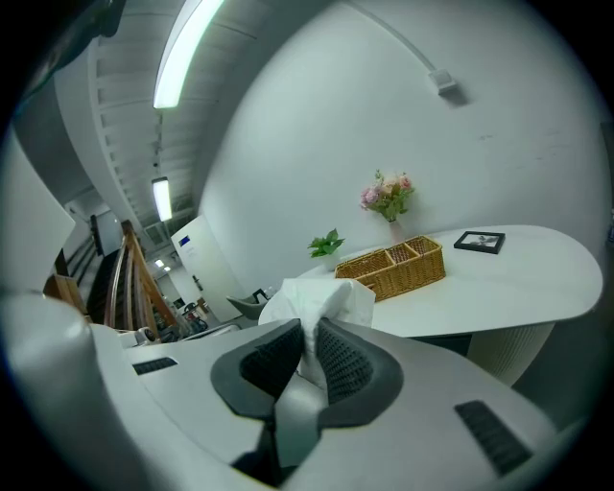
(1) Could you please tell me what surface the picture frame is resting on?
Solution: A white tabletop
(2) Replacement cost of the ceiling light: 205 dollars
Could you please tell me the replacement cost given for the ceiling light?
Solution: 205 dollars
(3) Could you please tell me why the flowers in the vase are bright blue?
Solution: The flowers are not bright blue; they are mostly pink.
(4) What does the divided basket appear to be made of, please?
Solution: It appears to be made of woven wicker.
(5) Depth reading at the spot at pixel (257, 245)? Use a full sentence.
Solution: By my estimate, the spot at pixel (257, 245) is 153.9 centimeters from the camera.
